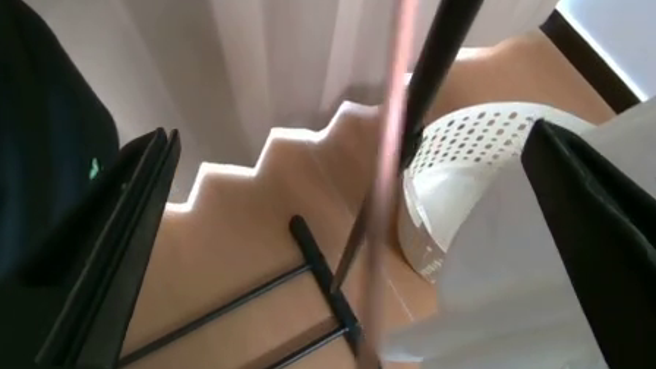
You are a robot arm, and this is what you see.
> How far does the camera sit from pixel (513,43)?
approx. 142.7 centimetres
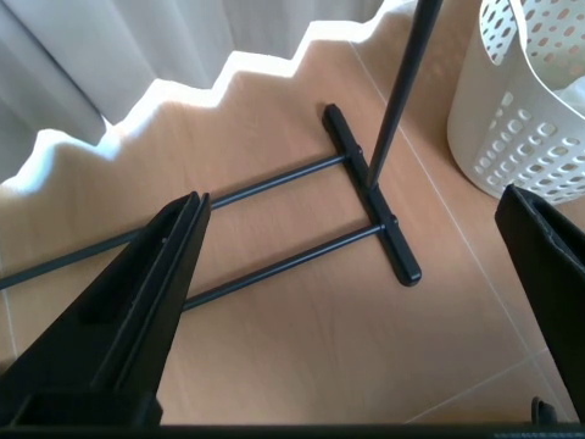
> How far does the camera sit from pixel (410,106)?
approx. 84.2 centimetres
